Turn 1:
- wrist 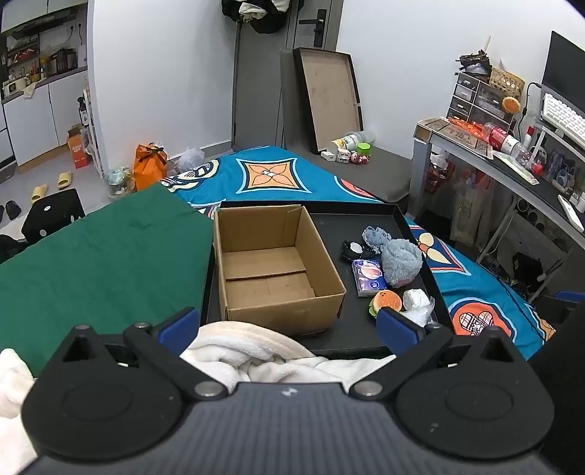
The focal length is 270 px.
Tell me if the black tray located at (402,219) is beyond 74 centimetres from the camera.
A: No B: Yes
A
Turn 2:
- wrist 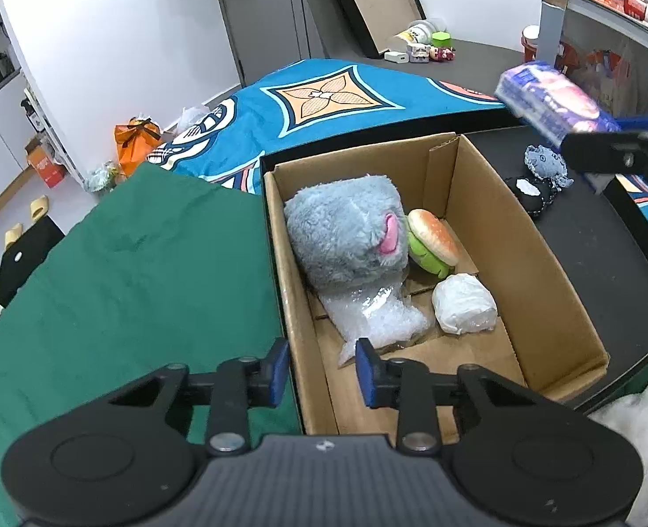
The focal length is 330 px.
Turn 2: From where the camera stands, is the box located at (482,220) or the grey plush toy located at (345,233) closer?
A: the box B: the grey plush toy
B
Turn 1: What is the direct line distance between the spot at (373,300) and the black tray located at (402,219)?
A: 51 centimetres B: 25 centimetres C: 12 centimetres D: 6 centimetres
B
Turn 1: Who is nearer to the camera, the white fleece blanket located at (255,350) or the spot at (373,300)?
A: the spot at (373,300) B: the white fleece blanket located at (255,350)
B
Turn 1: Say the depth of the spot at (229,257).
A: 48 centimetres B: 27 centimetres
A
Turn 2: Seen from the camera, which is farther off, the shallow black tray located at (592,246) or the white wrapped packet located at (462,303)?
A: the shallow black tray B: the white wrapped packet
A
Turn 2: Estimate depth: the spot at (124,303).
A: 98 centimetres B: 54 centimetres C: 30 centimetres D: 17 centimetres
C
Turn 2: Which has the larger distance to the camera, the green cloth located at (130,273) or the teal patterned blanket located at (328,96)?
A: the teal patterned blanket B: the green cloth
A
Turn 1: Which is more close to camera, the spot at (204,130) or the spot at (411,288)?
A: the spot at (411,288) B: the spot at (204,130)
A
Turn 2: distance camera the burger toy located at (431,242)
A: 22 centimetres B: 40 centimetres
A
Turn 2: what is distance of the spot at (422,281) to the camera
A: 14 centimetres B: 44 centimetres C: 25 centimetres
C
